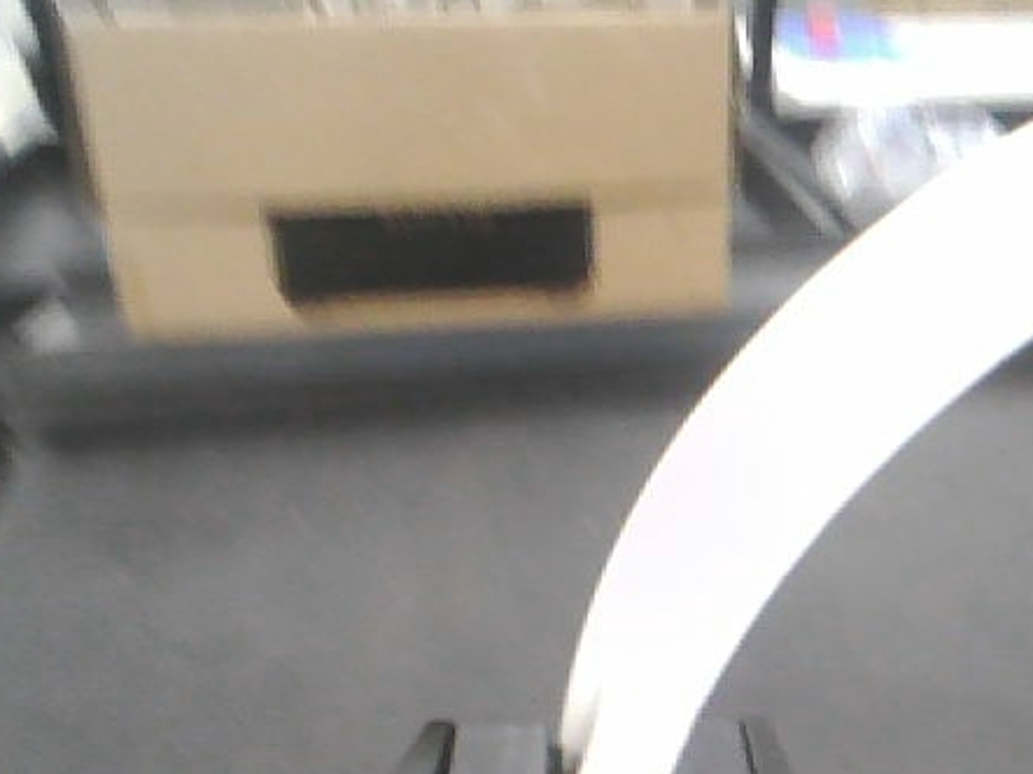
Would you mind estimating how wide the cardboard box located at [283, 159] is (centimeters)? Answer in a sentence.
The width of the cardboard box located at [283, 159] is 21.4 centimeters.
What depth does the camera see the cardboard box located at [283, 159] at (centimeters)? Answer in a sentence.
The estimated depth of the cardboard box located at [283, 159] from the camera is 79.7 centimeters.
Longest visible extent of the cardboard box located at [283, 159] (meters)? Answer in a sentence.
Taking its longest dimension, the cardboard box located at [283, 159] measures about 0.442 meters.
